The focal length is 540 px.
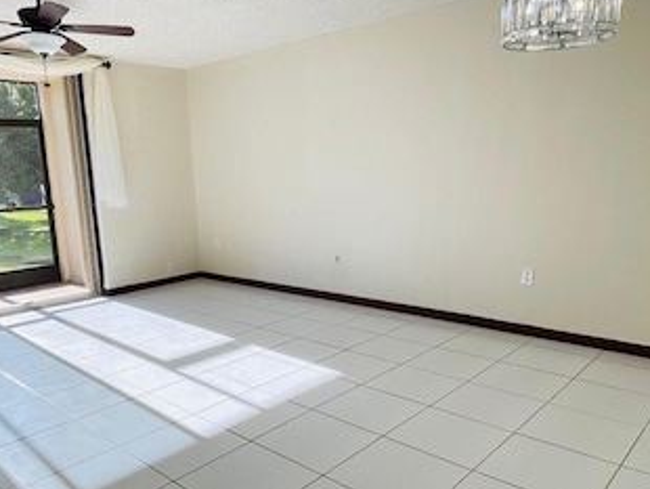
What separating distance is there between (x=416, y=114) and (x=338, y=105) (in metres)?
0.79

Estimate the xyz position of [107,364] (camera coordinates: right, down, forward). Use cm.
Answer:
(-152, 84, 360)

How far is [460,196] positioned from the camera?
14.0 ft

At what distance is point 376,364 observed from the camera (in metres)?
3.57

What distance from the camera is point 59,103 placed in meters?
5.62

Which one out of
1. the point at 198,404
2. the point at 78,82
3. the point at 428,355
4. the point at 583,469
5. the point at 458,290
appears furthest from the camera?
the point at 78,82

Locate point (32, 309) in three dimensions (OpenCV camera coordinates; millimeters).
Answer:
(-2894, 653, 5083)

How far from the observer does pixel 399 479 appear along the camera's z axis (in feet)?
7.37

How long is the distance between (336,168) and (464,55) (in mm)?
1432

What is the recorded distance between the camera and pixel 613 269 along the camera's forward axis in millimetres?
3672

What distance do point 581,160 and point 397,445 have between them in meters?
2.31

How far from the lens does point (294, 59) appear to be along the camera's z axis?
5.18m

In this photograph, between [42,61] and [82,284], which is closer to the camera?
[42,61]

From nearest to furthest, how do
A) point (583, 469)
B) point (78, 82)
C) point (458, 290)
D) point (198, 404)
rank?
point (583, 469)
point (198, 404)
point (458, 290)
point (78, 82)

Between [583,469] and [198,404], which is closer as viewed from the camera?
[583,469]

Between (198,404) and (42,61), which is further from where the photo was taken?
(42,61)

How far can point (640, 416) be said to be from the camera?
9.26ft

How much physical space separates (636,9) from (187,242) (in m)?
4.70

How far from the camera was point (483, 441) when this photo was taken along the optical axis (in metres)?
2.56

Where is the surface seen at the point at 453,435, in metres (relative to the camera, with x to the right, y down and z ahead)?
(0.61, 0.94, 2.62)

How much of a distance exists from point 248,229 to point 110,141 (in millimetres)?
1657

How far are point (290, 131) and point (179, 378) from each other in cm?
283

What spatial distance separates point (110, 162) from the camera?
5.39m
